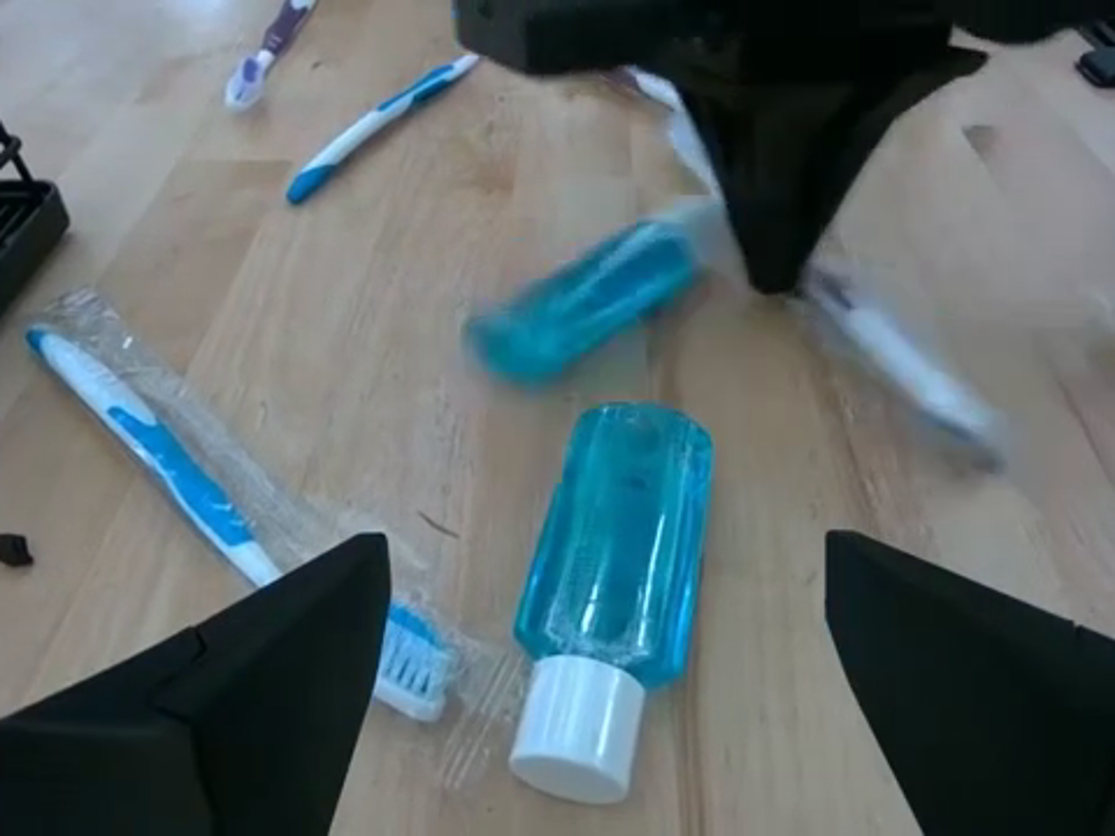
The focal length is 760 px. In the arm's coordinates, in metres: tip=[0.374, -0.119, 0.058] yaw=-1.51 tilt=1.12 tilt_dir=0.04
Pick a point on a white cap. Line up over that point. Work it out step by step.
White cap: pixel (584, 704)
Going straight down, the gripper lands at: (580, 687)
Error right in the picture ≈ 0.000 m
Error up in the picture ≈ -0.003 m
Picture right, in the arm's axes = (cos(yaw), sin(yaw)) = (cos(-1.51), sin(-1.51)) = (0.061, -0.998)
Picture up, in the arm's axes = (-sin(yaw), cos(yaw)) = (0.998, 0.061)
Move = error right · picture right + error up · picture up = 0.000 · (0.061, -0.998) + (-0.003) · (0.998, 0.061) = (-0.003, 0.000) m
New position = tip + move = (0.374, -0.119) + (-0.003, 0.000) = (0.371, -0.119) m
Distance to move = √((-0.003)² + 0.000²) = 0.003 m
Lined up already (within 0.02 m)? 0.003 < 0.02, so yes
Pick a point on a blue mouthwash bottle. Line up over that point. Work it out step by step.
Blue mouthwash bottle: pixel (605, 616)
Going straight down, the gripper lands at: (580, 687)
Error right in the picture ≈ 0.006 m
Error up in the picture ≈ 0.016 m
Picture right, in the arm's axes = (cos(yaw), sin(yaw)) = (cos(-1.51), sin(-1.51)) = (0.061, -0.998)
Picture up, in the arm's axes = (-sin(yaw), cos(yaw)) = (0.998, 0.061)
Move = error right · picture right + error up · picture up = 0.006 · (0.061, -0.998) + 0.016 · (0.998, 0.061) = (0.016, -0.005) m
New position = tip + move = (0.374, -0.119) + (0.016, -0.005) = (0.390, -0.124) m
Distance to move = √(0.016² + (-0.005)²) = 0.017 m
Lined up already (within 0.02 m)? 0.017 < 0.02, so yes
